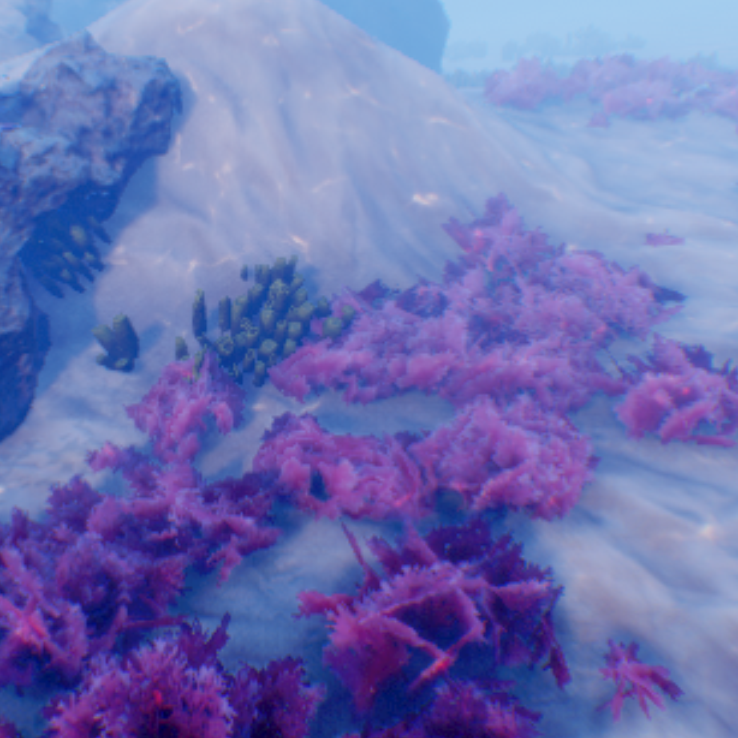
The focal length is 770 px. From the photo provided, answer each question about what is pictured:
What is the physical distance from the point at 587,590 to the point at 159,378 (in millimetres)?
4152

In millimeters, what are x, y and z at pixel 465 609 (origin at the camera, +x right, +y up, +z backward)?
(486, -1325, -4647)

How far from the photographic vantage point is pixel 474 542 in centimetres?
527

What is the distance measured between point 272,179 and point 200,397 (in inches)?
133

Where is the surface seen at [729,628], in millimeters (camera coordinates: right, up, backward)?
(2059, -1500, -5211)

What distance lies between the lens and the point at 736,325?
29.7ft

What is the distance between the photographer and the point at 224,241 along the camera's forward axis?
28.8ft

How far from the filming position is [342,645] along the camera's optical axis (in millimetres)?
4294

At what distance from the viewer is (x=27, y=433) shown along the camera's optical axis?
7.18 m

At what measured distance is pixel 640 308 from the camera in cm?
903

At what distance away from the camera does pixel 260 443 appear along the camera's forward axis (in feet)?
23.3

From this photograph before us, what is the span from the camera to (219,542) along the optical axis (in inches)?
223

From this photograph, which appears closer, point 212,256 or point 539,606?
point 539,606

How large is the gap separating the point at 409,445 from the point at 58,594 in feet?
11.0

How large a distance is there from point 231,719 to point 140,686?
0.44 meters

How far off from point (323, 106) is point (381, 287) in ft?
8.42

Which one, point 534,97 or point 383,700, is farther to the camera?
point 534,97

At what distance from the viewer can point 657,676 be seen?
471cm

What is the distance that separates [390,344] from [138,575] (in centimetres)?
398

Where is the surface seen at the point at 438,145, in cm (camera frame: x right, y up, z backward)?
(89, 310, -1066)

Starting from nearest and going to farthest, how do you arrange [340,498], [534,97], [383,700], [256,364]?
[383,700], [340,498], [256,364], [534,97]

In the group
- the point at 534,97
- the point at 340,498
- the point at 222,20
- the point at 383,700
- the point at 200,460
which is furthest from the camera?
the point at 534,97
